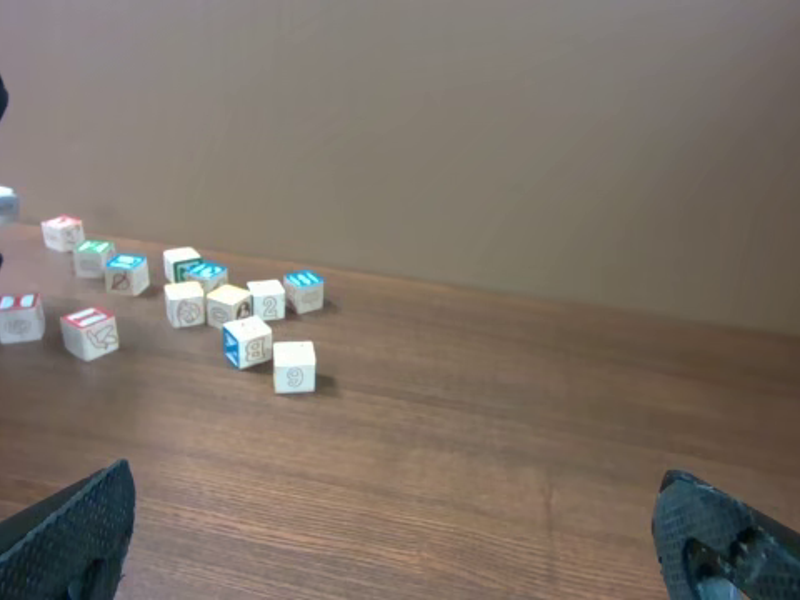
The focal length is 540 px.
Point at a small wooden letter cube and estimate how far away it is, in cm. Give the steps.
Position in the image: (294, 352)
Edge pixels: (295, 342), (295, 392)
Size in pixels = 392 - 342 = 50 px
True size: about 3.8 cm
Distance = focal length * true size / size in pixels = 540 * 3.8 / 50 = 41.0 cm
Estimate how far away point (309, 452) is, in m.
0.36
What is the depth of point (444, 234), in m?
0.62
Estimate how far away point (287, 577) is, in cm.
27.8
